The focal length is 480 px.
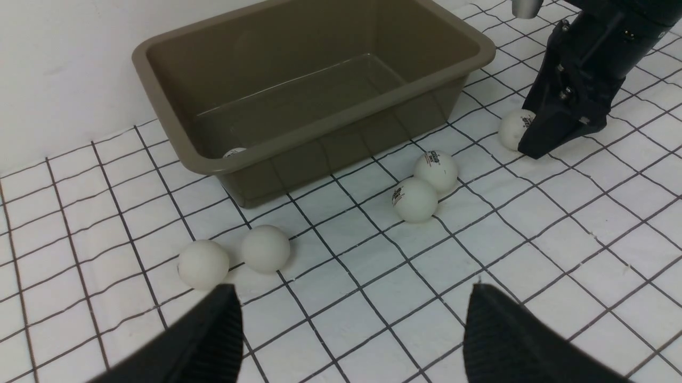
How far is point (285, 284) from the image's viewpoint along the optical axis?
39.2 centimetres

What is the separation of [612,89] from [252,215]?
319 mm

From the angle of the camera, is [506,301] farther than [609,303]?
No

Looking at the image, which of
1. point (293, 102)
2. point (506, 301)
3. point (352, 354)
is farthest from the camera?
point (293, 102)

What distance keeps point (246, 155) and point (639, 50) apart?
0.995 feet

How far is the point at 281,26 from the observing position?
0.526m

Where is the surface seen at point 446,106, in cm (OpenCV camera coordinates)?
(10.2, -9.0, 47.3)

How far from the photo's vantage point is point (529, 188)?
44.5cm

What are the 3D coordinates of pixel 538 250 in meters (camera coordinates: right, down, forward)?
(0.161, 0.044, 0.400)

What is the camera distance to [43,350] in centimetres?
36.7

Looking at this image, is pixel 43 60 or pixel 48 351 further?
pixel 43 60

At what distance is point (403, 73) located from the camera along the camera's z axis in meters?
0.552

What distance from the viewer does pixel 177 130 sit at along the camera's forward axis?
0.388 meters

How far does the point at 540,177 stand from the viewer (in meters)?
0.454

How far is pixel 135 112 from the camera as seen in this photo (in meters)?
0.532

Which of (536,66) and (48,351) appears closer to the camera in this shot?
(48,351)

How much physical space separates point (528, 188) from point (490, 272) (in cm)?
10.3

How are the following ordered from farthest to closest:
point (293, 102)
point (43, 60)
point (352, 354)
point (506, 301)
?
point (293, 102) → point (43, 60) → point (352, 354) → point (506, 301)

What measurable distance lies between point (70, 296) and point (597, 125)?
0.449 m

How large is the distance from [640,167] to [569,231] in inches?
4.45

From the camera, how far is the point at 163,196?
468mm

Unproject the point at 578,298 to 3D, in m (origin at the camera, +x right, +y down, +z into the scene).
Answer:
(0.180, 0.077, 0.370)

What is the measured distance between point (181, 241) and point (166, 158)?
0.384ft
